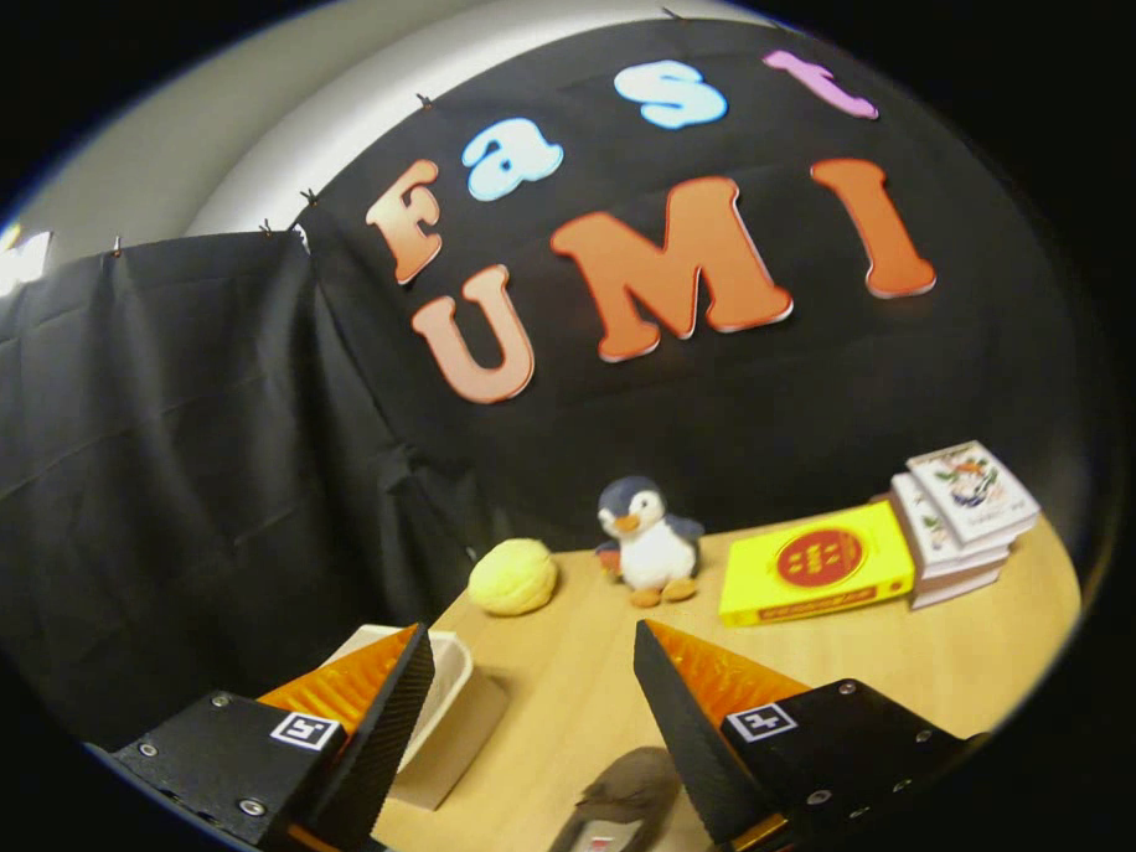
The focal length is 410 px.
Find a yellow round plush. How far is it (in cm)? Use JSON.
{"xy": [512, 574], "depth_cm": 70.5}
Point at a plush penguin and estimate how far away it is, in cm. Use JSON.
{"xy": [656, 535], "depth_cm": 61.4}
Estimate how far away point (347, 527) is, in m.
1.030
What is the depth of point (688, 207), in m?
0.532
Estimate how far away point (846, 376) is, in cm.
54.3
